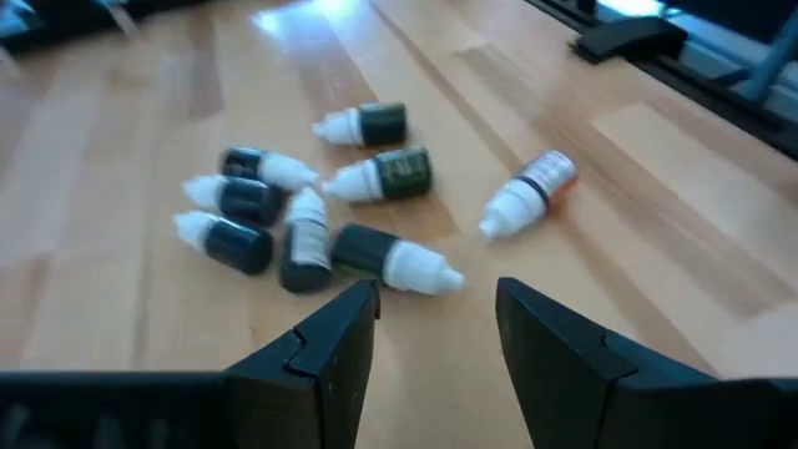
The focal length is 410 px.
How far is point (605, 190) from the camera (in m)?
0.17
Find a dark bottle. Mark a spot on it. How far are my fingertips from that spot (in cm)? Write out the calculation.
Where the fingertips would meet: at (439, 299), depth ≈ 11.0 cm
Dark bottle: at (306, 272), depth ≈ 14.4 cm
Forward = object depth - fingertip depth = 14.4 - 11.0 = 3.4 cm
Right of the fingertips ≈ -4.4 cm
Down from the fingertips ≈ -0.3 cm
Distance = sqrt(forward^2 + right^2 + down^2) = sqrt(3.4^2 + (-4.4)^2 + (-0.3)^2) = 5.6 cm
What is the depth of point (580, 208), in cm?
16.6
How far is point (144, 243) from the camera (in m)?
0.18
